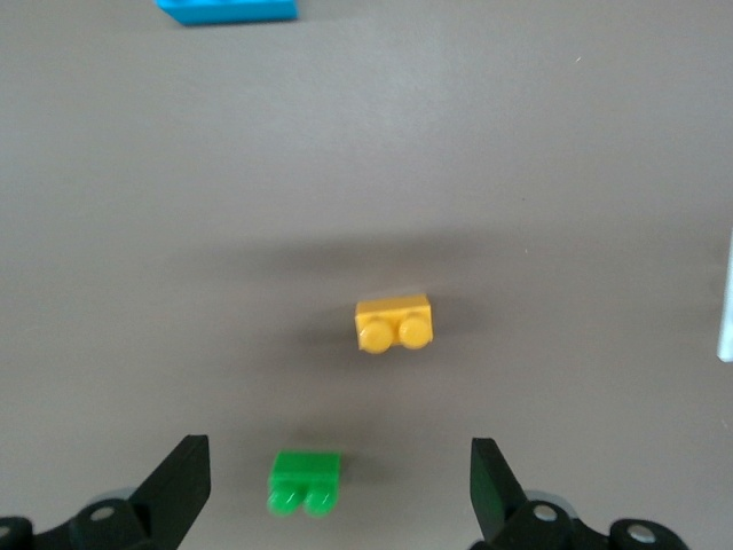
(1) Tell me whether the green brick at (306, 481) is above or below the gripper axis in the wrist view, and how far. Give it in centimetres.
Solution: A correction of 14.5 centimeters down.
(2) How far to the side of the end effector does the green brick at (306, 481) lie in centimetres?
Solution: 4.9 centimeters left to line up with the green brick at (306, 481).
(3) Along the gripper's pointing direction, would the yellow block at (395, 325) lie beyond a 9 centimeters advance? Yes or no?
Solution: yes
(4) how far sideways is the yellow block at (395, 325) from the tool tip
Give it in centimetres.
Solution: Around 3.1 centimeters right.
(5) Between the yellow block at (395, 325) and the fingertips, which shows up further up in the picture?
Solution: In the picture, the yellow block at (395, 325) appears further up.
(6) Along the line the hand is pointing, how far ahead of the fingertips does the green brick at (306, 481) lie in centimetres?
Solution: Roughly 23.2 centimeters.
